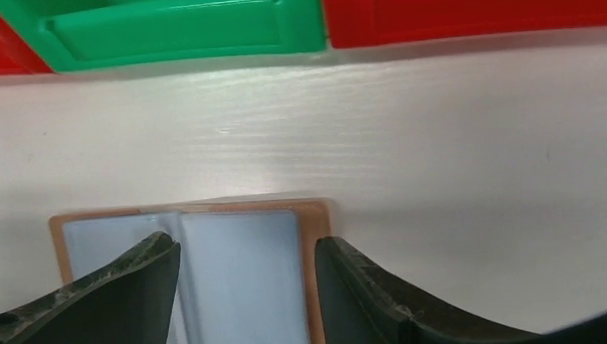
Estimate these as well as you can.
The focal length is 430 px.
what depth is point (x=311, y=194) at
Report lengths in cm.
20.0cm
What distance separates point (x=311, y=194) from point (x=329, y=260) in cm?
7.3cm
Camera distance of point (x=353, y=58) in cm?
18.6cm
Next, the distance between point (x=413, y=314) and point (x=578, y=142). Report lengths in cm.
13.2cm
